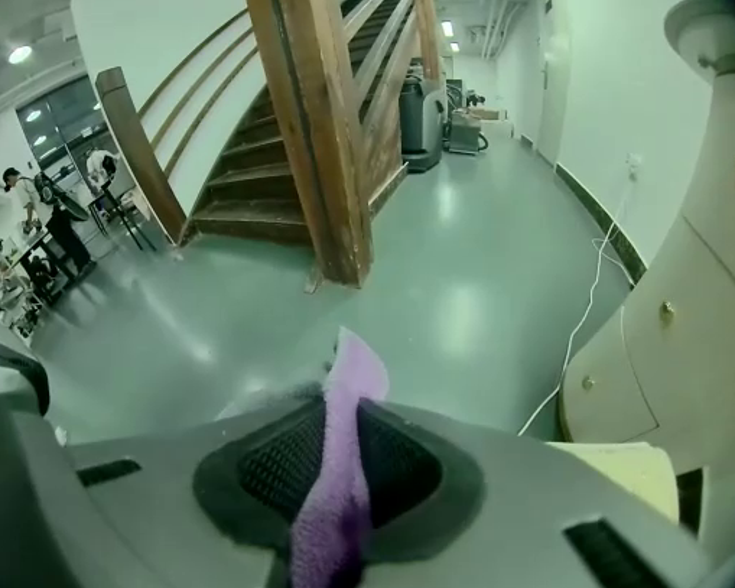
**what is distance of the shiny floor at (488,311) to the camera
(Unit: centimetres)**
66.5 centimetres

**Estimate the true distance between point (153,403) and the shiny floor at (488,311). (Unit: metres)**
1.186 metres

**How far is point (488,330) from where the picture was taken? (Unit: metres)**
0.618 metres

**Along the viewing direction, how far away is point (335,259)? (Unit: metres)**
0.718 metres

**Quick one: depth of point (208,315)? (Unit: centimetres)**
76.2 centimetres

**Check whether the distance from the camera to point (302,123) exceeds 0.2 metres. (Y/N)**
Y

